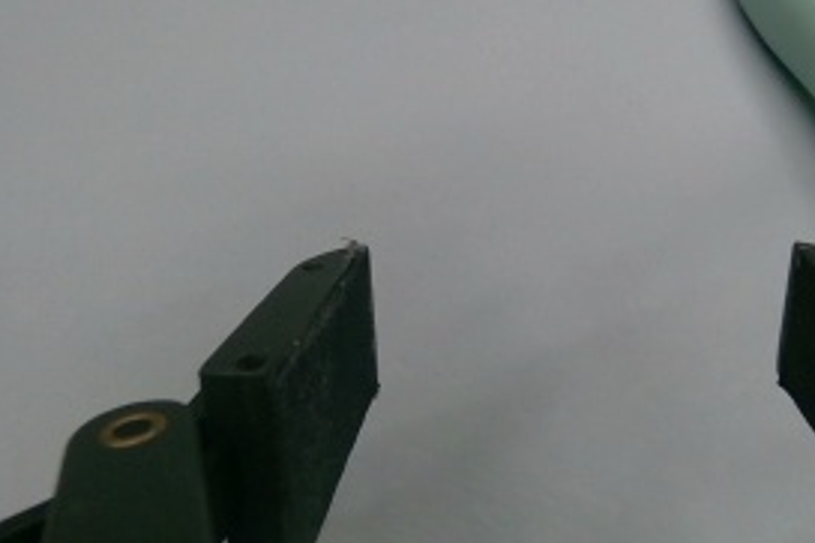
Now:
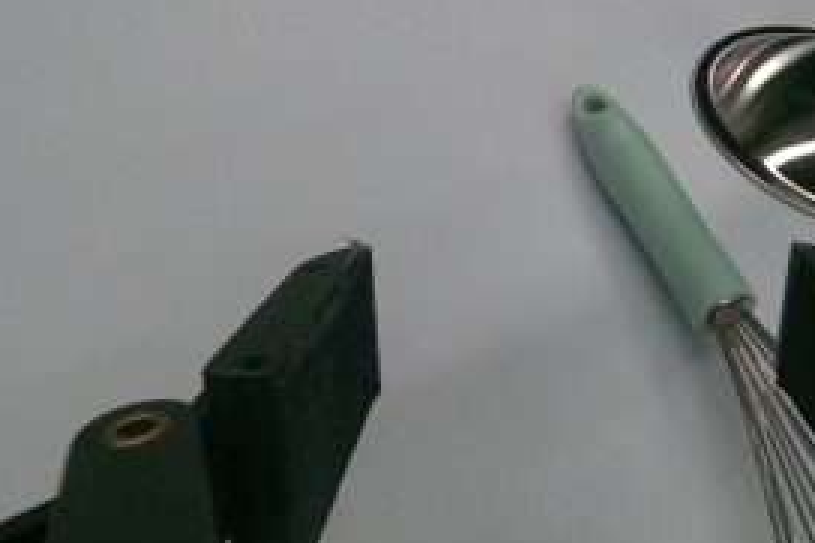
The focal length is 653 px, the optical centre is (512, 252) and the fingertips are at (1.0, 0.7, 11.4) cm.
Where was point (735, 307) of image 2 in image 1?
out of view
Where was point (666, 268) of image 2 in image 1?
out of view
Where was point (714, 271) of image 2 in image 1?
out of view
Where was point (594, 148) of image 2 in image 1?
out of view
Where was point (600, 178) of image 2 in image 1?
[761, 33]
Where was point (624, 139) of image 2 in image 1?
out of view
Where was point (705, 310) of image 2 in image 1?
out of view
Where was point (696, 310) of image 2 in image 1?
out of view
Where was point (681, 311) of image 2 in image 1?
out of view
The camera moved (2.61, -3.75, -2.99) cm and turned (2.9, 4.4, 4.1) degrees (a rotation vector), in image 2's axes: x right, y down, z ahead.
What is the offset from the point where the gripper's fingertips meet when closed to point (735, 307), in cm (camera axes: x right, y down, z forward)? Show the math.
In image 1: out of view, so can't triangulate
Depth by eye ≈ 20.1 cm
Right of the camera = (x - centre x) * depth / focal length = (735 - 512) * 20.1 / 653 = 6.9 cm
Down from the camera = (y - centre y) * depth / focal length = (307 - 252) * 20.1 / 653 = 1.7 cm
From the fingertips = (right, down, depth) - fingertips = (6.9, 1.7, 20.1) - (1.0, 0.7, 11.4) = (5.9, 1.0, 8.7) cm
Between the fingers? no
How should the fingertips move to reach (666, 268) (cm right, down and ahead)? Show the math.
In image 1: out of view, so can't triangulate
Depth by eye ≈ 21.9 cm
Right of the camera = (x - centre x) * depth / focal length = (666 - 512) * 21.9 / 653 = 5.2 cm
Down from the camera = (y - centre y) * depth / focal length = (268 - 252) * 21.9 / 653 = 0.5 cm
From the fingertips = (right, down, depth) - fingertips = (5.2, 0.5, 21.9) - (1.0, 0.7, 11.4) = (4.2, -0.2, 10.5) cm
Between the fingers? no
